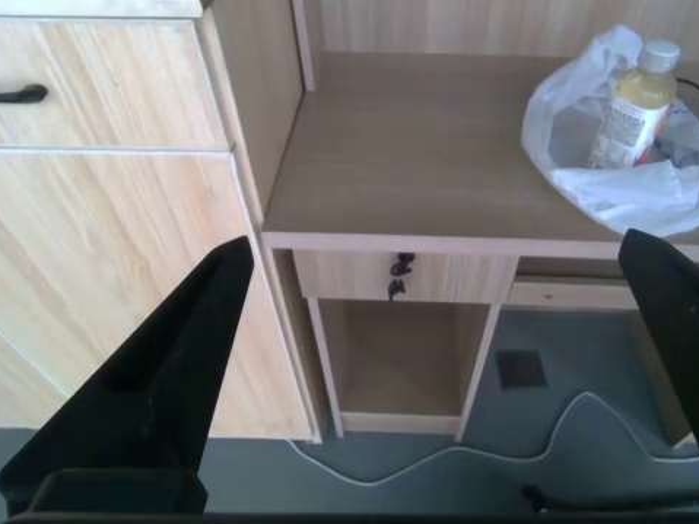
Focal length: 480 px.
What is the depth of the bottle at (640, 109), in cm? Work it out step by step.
Physical span ~ 6.1 cm
Edges: (613, 97), (662, 119)
Apparent span = sqrt((662 - 613)**2 + (119 - 97)**2) = 54 px
Distance from the camera = focal length * physical span / apparent span = 480 * 6.1 / 54 = 54.2 cm
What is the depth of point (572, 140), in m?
0.680
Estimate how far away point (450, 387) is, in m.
1.055
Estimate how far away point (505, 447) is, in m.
1.080
